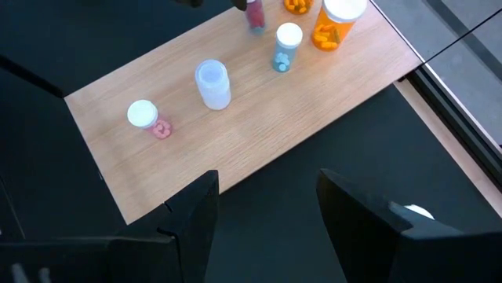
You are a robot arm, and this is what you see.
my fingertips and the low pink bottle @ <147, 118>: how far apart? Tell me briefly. The gap is 16.7 centimeters.
